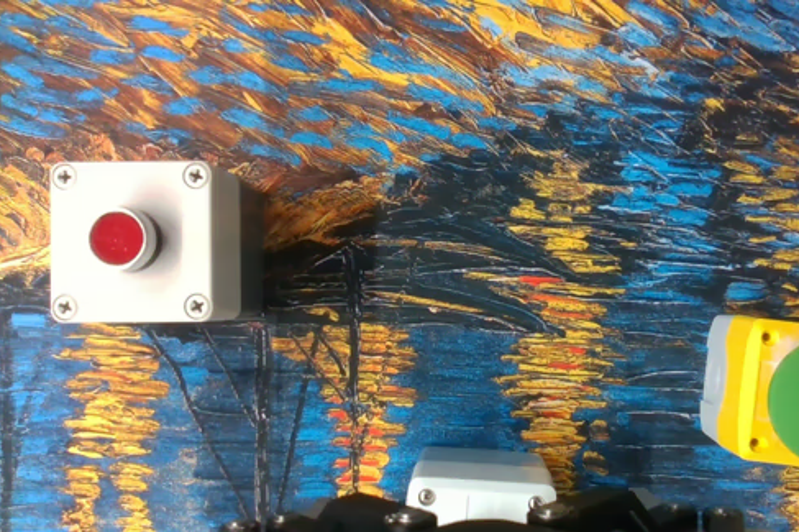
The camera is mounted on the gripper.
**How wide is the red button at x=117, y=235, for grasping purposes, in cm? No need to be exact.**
2 cm.

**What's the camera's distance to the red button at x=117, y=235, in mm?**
327 mm.

